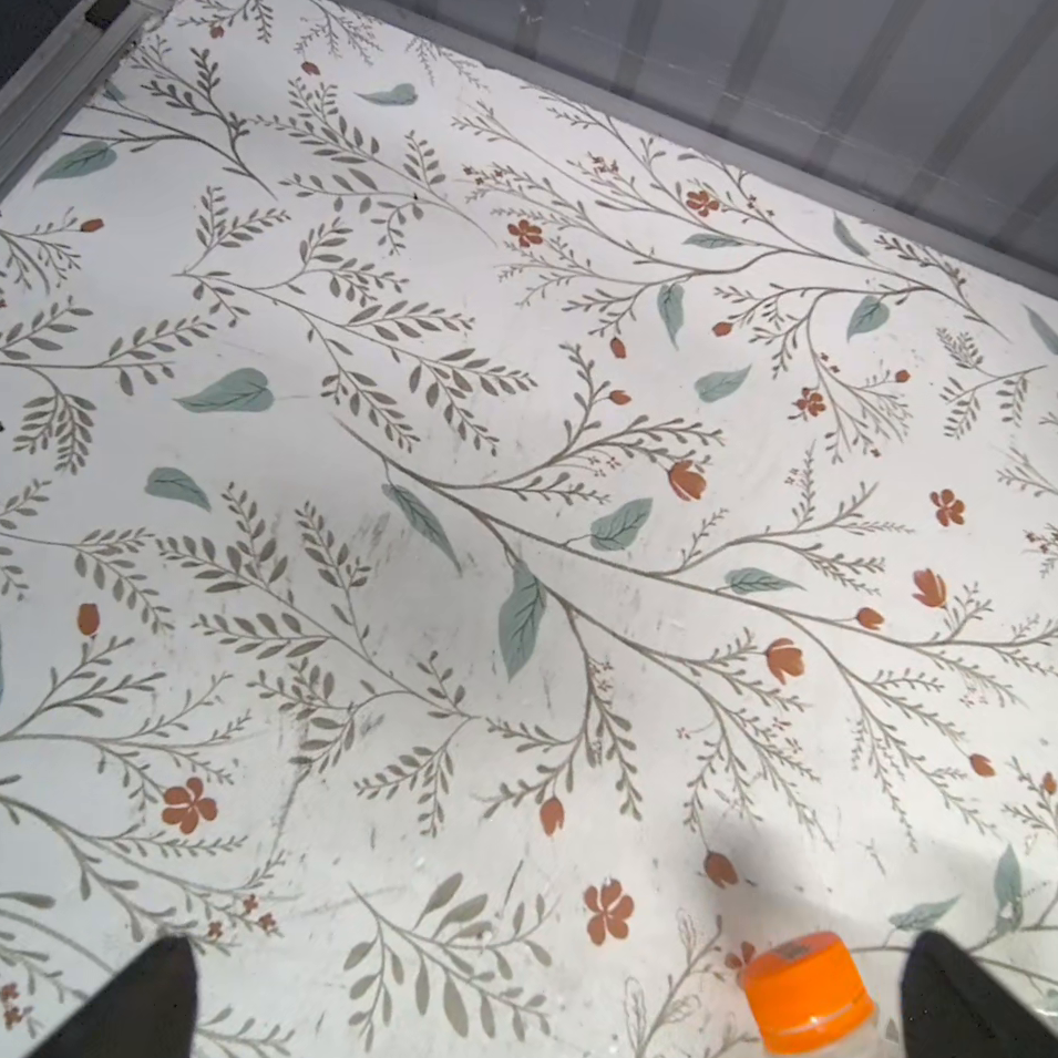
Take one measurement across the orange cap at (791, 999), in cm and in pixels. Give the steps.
Actual span ≈ 2.9 cm
Opposite edges: (754, 1018), (857, 968)
Span in the image = √((857 − 754)² + (1018 − 968)²) = 114 px
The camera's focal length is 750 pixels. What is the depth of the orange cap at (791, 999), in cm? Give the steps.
Distance = focal length × actual span ÷ span in the image = 750 × 2.9 ÷ 114 = 19.1 cm
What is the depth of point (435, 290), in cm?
30.6
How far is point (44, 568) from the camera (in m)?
0.234
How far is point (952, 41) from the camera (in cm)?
34.7
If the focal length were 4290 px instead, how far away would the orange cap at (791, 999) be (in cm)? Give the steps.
Distance = focal length × actual span ÷ span in the image = 4290 × 2.9 ÷ 114 = 109.1 cm
